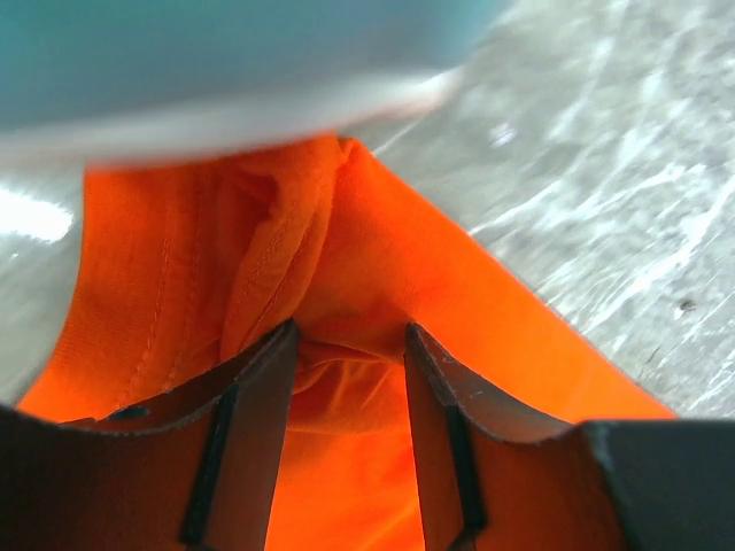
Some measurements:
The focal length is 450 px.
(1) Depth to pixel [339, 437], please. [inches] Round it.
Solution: roughly 7 inches
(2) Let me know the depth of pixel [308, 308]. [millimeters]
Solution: roughly 149 millimeters
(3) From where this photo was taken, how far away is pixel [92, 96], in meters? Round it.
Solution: roughly 0.10 meters
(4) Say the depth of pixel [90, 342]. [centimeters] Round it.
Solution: roughly 13 centimeters
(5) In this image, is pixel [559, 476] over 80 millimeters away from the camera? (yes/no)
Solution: no
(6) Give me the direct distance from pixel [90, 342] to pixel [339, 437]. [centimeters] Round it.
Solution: roughly 9 centimeters
